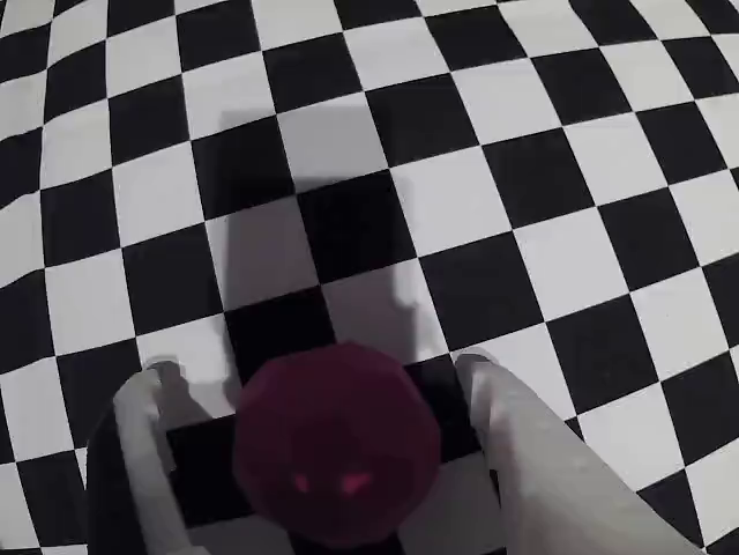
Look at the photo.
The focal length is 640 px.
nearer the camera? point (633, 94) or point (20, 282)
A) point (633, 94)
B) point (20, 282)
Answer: B) point (20, 282)
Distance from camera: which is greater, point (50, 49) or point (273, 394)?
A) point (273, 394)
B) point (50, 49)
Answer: B) point (50, 49)
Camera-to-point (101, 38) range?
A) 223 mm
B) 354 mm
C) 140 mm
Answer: C) 140 mm
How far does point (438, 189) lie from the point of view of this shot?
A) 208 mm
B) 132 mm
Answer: B) 132 mm
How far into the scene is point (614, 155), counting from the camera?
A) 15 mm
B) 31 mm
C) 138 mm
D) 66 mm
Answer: C) 138 mm
